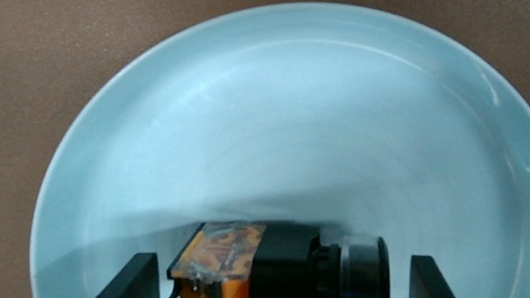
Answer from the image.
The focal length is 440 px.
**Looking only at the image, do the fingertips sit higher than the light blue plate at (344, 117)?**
no

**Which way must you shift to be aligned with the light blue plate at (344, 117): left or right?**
right

